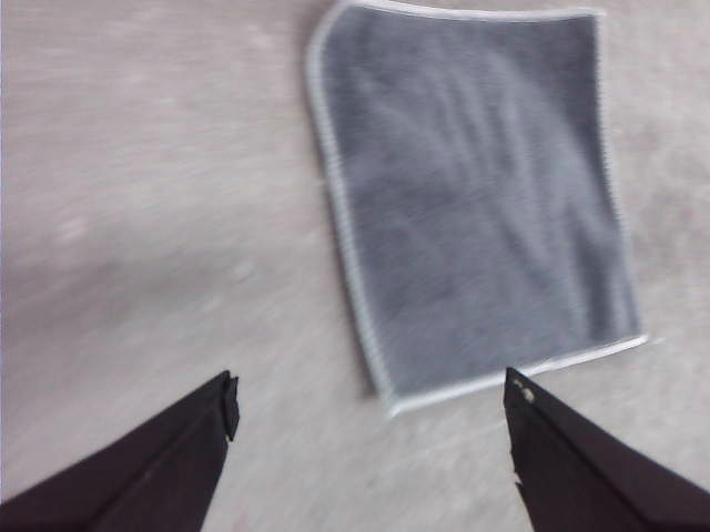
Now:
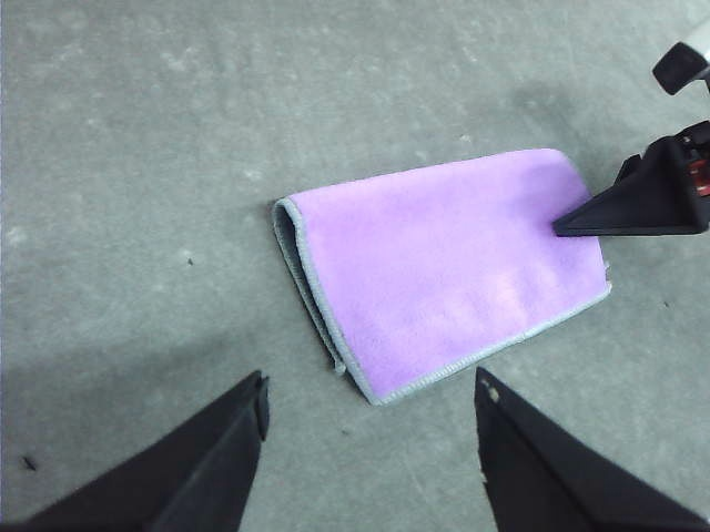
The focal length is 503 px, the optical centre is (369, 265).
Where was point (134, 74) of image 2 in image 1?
[212, 47]
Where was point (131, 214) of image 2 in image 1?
[193, 217]
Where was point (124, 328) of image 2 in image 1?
[175, 346]
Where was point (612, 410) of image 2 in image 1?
hidden
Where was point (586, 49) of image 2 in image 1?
[683, 72]
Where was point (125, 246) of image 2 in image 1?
[184, 254]
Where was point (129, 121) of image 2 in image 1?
[201, 105]
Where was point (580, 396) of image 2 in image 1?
hidden
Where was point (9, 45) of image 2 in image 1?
out of view
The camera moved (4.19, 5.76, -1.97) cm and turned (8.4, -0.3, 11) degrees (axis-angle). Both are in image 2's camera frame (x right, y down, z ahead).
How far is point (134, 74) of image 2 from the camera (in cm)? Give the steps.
Same point in image 1: (212, 47)
Lens distortion: small
With the camera's turn undone = (212, 47) rotated by (-8.4, 0.3, -11) degrees = (192, 161)
Disparity in y = 161 - 74 = 87 px
Pixels from centre = 161 - 265 = -104 px
Depth = (focal length × move down - pixels from centre × move ahead) / disparity = (503 × 5.76 - (-104) × (-1.97)) / 87 = (2897.28 - 204.88) / 87 = 2692.4 / 87 = 30.9 cm
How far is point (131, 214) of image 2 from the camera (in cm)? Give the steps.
Same point in image 1: (193, 217)
Lens distortion: small
With the camera's turn undone = (193, 217) rotated by (-8.4, 0.3, -11) degrees = (197, 325)
Disparity in y = 325 - 214 = 111 px
Pixels from centre = 325 - 265 = 60 px
Depth = (focal length × move down - pixels from centre × move ahead) / disparity = (503 × 5.76 - 60 × (-1.97)) / 111 = (2897.28 - (-118.2)) / 111 = 3015.48 / 111 = 27.2 cm
